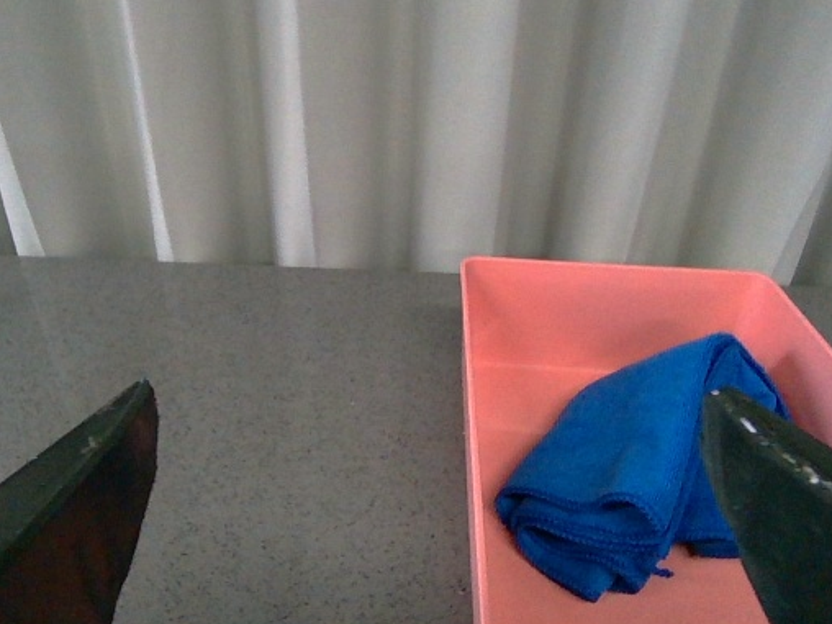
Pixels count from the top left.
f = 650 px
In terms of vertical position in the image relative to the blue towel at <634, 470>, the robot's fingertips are further up.
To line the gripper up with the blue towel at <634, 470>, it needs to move 148 millimeters to the right.
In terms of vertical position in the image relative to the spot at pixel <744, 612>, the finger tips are further up.
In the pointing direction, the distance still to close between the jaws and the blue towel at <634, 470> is 187 millimeters.
